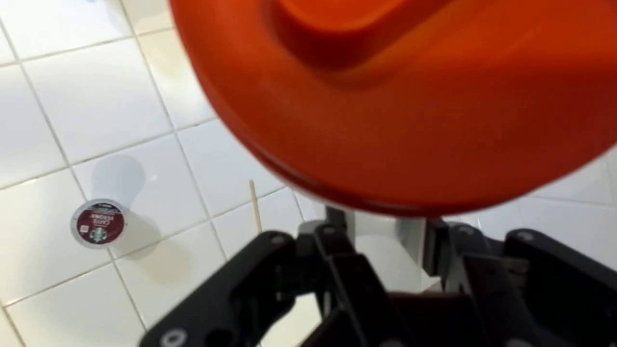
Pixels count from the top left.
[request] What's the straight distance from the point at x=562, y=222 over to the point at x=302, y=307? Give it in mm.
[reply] 347 mm.
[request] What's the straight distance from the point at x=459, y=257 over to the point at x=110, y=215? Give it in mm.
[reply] 341 mm.
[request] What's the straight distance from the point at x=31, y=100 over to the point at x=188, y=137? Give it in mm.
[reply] 151 mm.
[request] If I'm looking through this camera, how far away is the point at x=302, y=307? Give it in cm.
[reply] 48.0 cm.
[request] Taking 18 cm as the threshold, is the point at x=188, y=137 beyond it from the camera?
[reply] Yes.
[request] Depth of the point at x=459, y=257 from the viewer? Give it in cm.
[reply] 10.2 cm.
